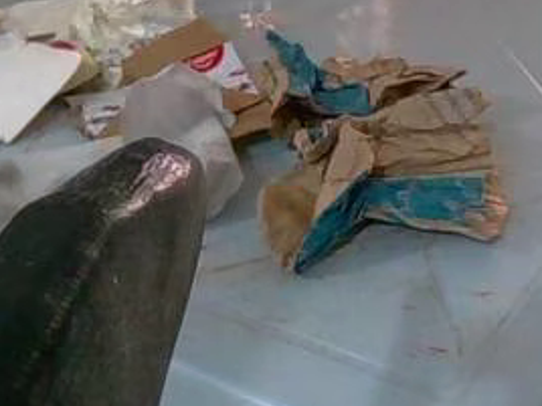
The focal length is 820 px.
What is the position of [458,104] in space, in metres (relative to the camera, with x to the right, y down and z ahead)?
(0.092, -0.049, 0.395)

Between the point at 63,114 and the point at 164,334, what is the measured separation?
50.1 centimetres

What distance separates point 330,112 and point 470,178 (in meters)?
0.108

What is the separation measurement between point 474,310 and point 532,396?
0.164 feet

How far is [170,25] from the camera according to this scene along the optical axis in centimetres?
61.1

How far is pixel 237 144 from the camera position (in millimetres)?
477

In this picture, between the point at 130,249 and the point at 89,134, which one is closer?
the point at 130,249

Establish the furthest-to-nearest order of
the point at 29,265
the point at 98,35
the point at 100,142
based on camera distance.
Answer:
the point at 98,35 > the point at 100,142 > the point at 29,265

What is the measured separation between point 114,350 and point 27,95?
1.672 feet

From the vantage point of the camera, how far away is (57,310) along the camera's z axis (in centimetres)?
6.9

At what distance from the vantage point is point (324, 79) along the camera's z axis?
1.605ft

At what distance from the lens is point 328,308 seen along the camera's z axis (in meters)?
0.332

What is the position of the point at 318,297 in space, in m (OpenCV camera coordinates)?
(0.020, 0.038, 0.338)

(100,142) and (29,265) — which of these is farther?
(100,142)

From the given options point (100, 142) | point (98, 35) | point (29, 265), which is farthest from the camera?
point (98, 35)

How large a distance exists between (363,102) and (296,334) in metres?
0.165

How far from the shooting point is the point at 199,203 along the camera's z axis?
4.11 inches

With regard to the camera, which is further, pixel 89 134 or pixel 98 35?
pixel 98 35

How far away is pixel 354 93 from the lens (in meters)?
0.455

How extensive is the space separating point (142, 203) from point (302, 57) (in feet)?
1.435

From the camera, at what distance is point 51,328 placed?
6.7 centimetres

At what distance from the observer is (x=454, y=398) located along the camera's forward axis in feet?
0.913

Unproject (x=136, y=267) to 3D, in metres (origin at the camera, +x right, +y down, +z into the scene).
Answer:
(-0.013, 0.006, 0.082)
